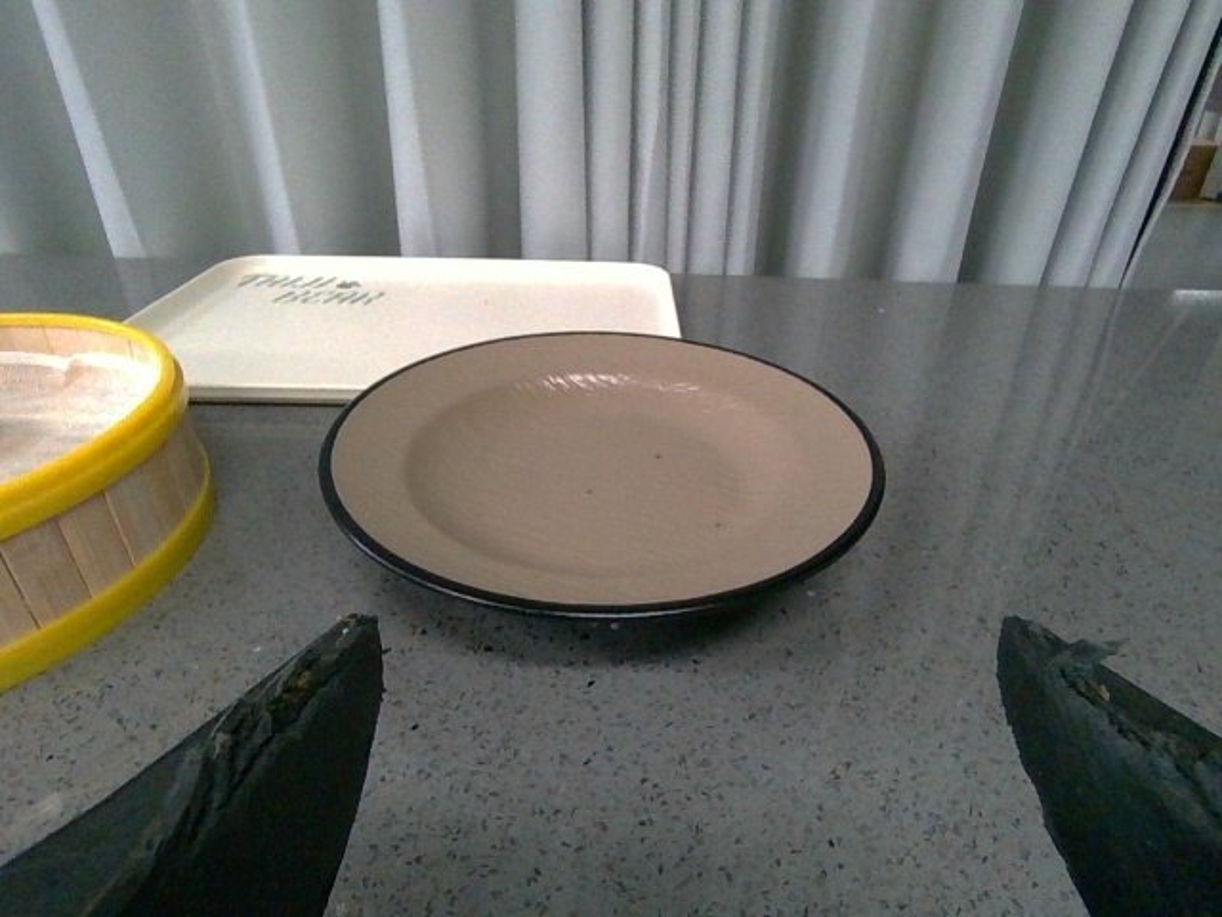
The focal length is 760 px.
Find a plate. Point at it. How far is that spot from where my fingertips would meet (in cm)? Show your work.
Where the fingertips would meet: at (671, 638), depth ≈ 10.0 cm
Plate: at (602, 469), depth ≈ 34.1 cm
Forward = object depth - fingertip depth = 34.1 - 10.0 = 24.1 cm
Right of the fingertips ≈ -1.2 cm
Down from the fingertips ≈ -2.2 cm
Straight-line distance = √(forward² + right² + down²) = √(24.1² + (-1.2)² + (-2.2)²) = 24.2 cm
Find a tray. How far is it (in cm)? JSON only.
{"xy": [411, 316], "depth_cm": 58.9}
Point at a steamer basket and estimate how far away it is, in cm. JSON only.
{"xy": [86, 497], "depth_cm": 25.8}
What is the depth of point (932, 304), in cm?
64.4
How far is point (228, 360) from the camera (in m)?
0.509
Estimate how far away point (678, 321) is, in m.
0.598
